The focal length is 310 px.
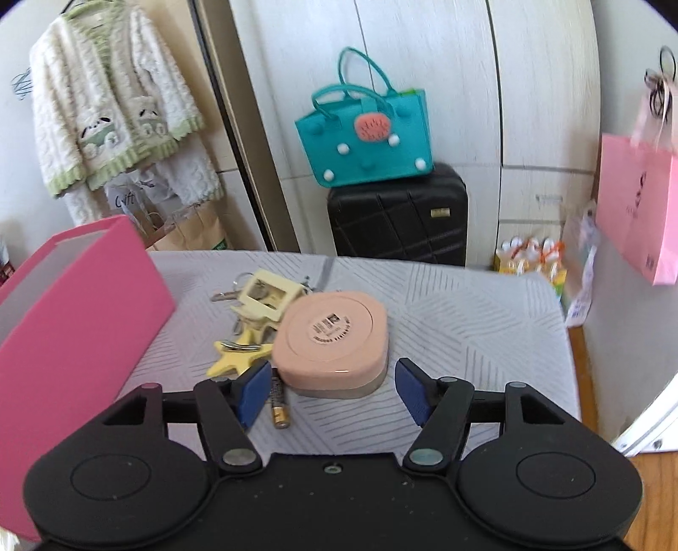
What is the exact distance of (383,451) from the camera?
0.159m

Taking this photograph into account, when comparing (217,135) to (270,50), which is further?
(217,135)

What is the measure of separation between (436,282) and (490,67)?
2.568ft

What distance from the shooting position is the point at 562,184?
2.502ft

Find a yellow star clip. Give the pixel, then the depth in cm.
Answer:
(237, 356), 22.0 cm

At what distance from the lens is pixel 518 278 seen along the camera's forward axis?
239 mm

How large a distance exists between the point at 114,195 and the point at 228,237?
628 mm

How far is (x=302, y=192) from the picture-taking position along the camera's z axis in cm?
101.4

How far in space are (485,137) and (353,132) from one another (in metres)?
0.408

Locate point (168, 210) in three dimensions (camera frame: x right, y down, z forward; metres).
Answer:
(-0.788, -0.410, 1.341)

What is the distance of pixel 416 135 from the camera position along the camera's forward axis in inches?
25.69

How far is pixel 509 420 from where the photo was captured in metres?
0.066

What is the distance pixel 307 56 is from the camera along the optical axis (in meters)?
0.703

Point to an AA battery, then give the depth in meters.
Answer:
[279, 403], 0.190 meters

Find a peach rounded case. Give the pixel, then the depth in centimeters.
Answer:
[333, 339], 19.4 centimeters

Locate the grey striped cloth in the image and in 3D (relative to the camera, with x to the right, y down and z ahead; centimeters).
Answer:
(466, 322), at (9.9, 2.0, 21.5)

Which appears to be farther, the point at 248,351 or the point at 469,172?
the point at 469,172

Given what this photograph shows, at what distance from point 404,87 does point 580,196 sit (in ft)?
2.192

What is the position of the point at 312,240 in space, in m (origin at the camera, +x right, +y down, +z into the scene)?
(-0.069, -0.199, 1.141)

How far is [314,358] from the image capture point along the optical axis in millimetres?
187

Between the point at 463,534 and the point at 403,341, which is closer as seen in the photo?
the point at 463,534
